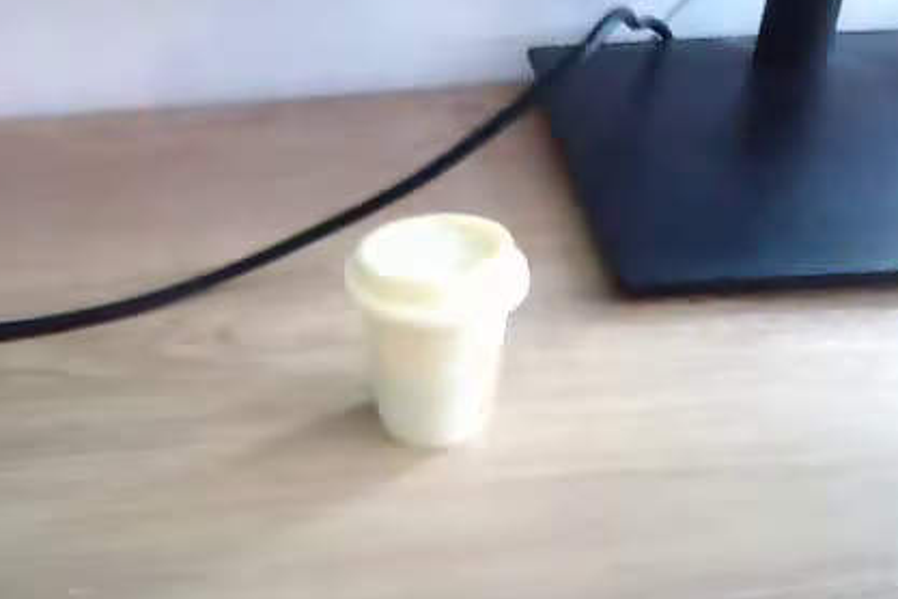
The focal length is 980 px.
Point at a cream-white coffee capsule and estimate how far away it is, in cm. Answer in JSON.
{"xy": [438, 328], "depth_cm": 18.6}
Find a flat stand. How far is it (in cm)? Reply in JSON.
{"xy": [819, 147], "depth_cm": 30.1}
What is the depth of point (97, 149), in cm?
34.9
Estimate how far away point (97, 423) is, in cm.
22.6
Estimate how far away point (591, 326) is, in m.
0.247
